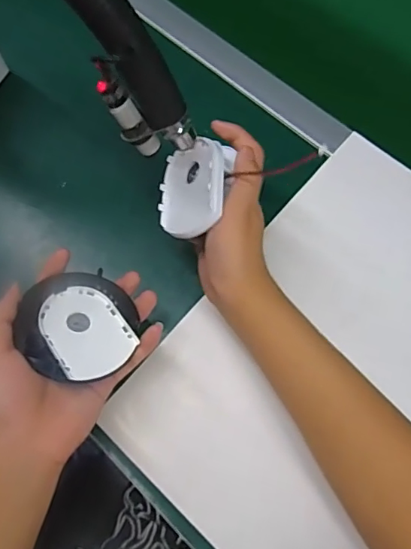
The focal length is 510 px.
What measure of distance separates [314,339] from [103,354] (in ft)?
0.513

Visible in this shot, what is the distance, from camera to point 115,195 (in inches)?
20.02

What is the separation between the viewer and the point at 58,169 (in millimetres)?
509

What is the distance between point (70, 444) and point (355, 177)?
352 mm

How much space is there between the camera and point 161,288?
502mm

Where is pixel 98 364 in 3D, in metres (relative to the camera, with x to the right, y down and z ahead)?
(-0.080, 0.066, 0.383)

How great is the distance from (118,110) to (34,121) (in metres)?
0.216

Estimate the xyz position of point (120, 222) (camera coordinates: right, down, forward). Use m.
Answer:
(-0.086, -0.053, 0.511)

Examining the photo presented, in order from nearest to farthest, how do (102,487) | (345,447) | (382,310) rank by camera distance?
1. (345,447)
2. (382,310)
3. (102,487)

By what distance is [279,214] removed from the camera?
0.499 m

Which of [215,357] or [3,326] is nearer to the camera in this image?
[3,326]

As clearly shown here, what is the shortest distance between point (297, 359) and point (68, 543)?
1.124ft

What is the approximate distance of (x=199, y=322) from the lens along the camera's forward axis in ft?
1.536

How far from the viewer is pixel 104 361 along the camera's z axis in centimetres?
38.6

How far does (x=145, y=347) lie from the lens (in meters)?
0.399

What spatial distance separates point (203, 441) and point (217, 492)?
0.041 meters

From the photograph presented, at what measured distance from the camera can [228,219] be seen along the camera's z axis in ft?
1.219

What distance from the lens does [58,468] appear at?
0.367m

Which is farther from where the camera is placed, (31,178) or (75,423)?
(31,178)

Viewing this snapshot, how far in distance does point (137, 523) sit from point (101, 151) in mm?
381

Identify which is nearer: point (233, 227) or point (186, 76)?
point (233, 227)

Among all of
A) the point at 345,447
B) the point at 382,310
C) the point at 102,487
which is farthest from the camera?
the point at 102,487

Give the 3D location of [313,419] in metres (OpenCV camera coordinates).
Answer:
(0.075, 0.099, 0.368)
